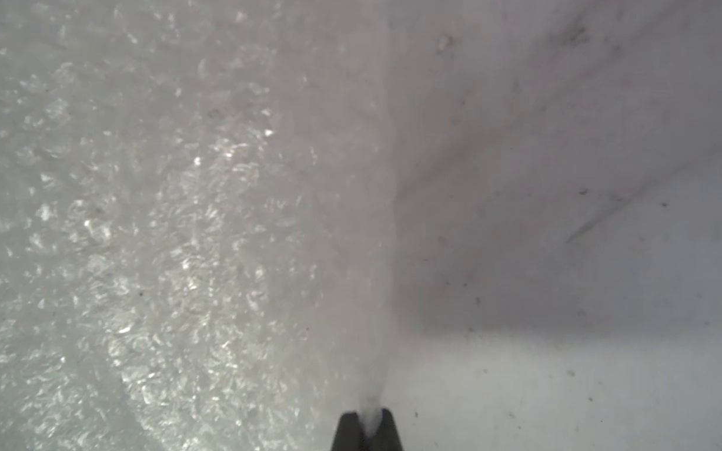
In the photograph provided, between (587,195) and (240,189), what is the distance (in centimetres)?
9.3

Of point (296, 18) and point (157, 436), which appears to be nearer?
point (296, 18)

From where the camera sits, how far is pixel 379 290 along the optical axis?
0.12 metres

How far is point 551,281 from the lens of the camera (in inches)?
4.32

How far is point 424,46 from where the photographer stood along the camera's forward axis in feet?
0.32

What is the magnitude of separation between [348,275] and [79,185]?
0.09m

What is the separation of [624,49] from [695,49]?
15 mm

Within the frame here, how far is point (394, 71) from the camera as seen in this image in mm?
100

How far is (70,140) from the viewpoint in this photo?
11.9 cm

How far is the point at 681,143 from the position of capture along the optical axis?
0.307 feet

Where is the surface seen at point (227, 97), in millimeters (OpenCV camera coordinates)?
(-36, -33, 107)

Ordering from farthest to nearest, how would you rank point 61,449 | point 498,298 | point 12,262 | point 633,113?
point 61,449
point 12,262
point 498,298
point 633,113

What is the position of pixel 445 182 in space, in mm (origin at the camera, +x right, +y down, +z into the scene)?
(23, -11, 107)

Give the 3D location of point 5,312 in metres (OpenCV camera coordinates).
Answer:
(-0.127, 0.029, 0.143)

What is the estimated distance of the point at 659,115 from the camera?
0.304ft

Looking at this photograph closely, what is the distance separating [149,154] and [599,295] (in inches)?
5.18

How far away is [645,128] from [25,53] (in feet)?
0.56

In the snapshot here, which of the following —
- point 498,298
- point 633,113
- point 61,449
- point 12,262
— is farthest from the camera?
point 61,449

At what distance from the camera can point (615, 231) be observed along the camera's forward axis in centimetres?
10.2

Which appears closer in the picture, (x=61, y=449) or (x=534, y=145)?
(x=534, y=145)

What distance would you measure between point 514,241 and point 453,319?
0.093ft

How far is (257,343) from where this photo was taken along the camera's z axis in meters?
0.13

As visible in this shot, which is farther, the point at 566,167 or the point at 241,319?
the point at 241,319
